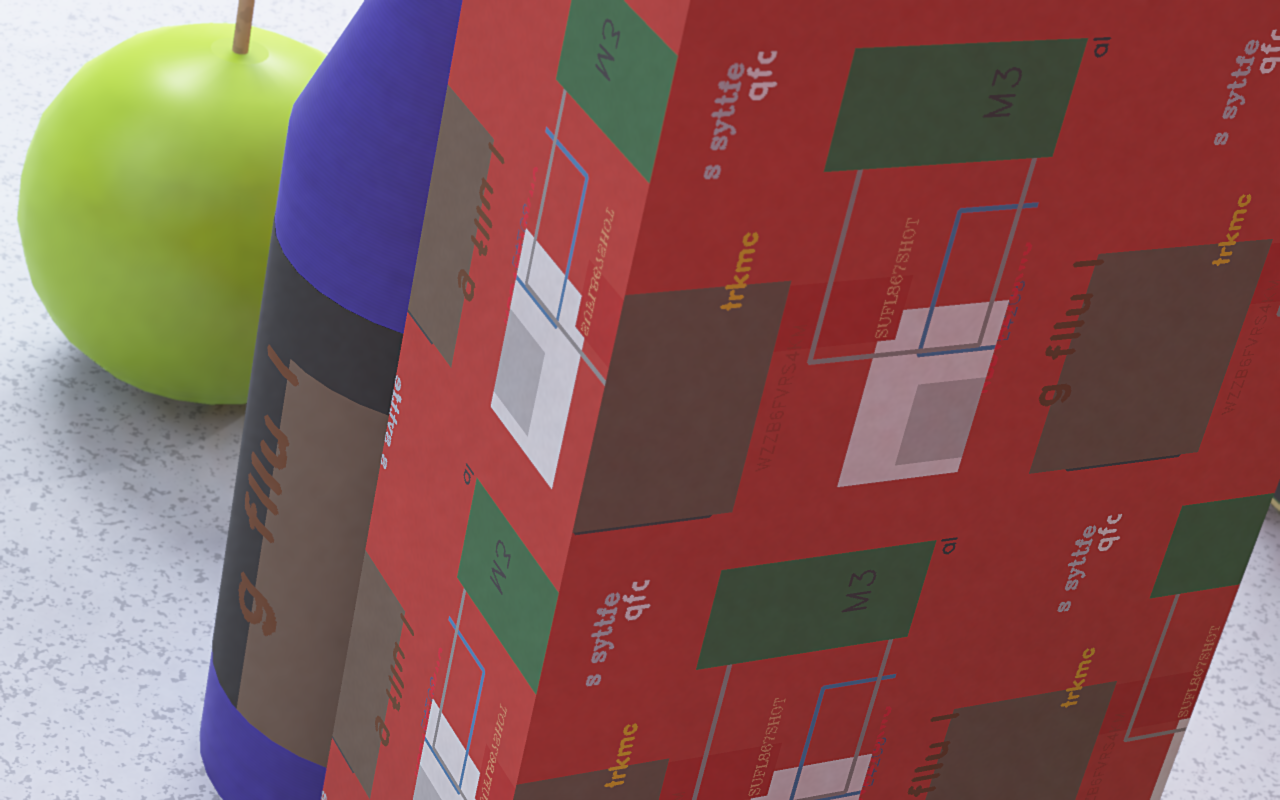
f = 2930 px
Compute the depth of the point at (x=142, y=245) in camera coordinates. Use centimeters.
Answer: About 41.7 centimeters
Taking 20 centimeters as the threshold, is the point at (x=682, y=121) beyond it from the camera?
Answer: Yes
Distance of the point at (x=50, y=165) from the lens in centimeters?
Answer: About 42.6 centimeters
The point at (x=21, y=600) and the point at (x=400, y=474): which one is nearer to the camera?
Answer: The point at (x=400, y=474)
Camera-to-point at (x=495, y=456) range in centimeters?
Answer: About 30.1 centimeters
